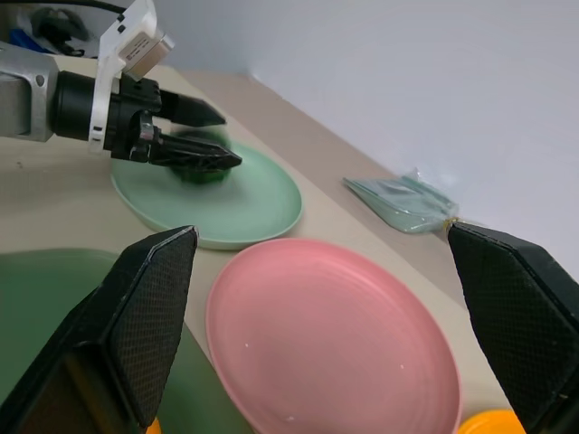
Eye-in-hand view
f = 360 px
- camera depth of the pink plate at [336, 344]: 28.3 cm
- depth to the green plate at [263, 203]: 40.7 cm
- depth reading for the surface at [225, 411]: 21.5 cm
